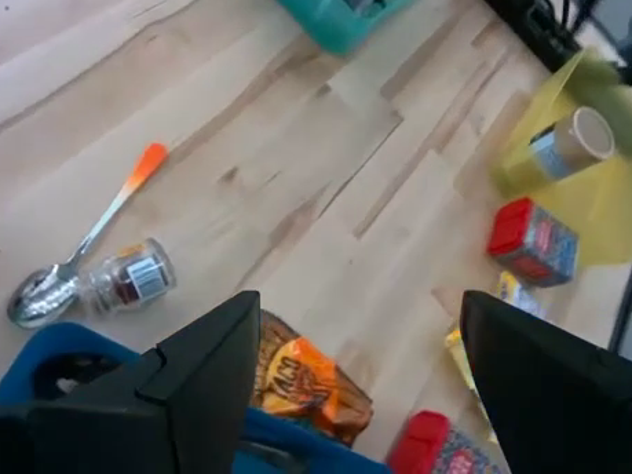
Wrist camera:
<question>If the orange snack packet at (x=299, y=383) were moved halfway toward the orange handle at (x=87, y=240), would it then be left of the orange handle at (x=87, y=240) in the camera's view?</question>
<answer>No.</answer>
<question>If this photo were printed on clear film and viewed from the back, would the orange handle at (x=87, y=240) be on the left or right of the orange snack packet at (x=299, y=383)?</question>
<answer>Right.</answer>
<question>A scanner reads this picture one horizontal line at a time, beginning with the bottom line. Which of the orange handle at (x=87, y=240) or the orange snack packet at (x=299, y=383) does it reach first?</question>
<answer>The orange snack packet.</answer>
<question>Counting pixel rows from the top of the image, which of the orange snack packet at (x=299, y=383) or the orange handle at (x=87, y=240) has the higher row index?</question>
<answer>The orange snack packet.</answer>
